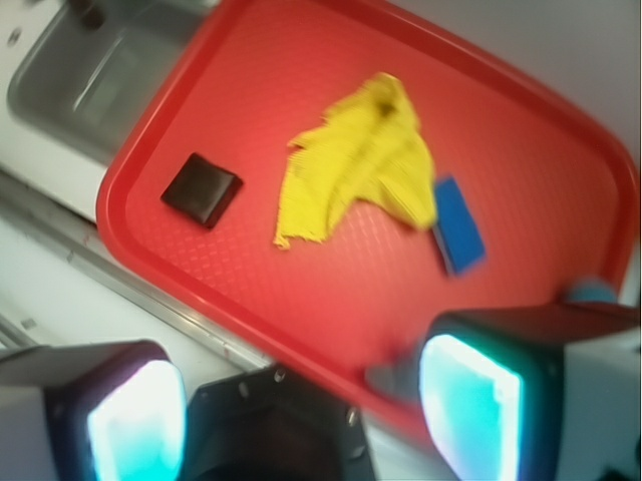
how far away is the yellow cloth near 362,159 from the red tray near 331,292
Use a full sentence.
distance from the red tray near 331,292 to the yellow cloth near 362,159 is roughly 10.2cm
How far back from the lens is the spot at pixel 224,394? Use a full sentence.
The spot at pixel 224,394 appears at a camera distance of 23.2cm.
How far does the black box near 202,188 lie from the point of view of this shot? Tell me briefly.
The depth at the black box near 202,188 is 24.1cm.
Looking at this photo, what's the depth of the red tray near 331,292? Use a full sentence.
Along the camera's viewing axis, the red tray near 331,292 is 25.2cm out.
How far off is the yellow cloth near 362,159 from whoever took this picture? Use a full sentence.
The yellow cloth near 362,159 lies at roughly 24.4cm from the camera.
Quick one: depth of the spot at pixel 586,39? Use a full sentence.
From the look of it, the spot at pixel 586,39 is 28.1cm from the camera.
I want to know how far the spot at pixel 201,338 is from the camera. Tell me briefly.
The depth of the spot at pixel 201,338 is 24.9cm.
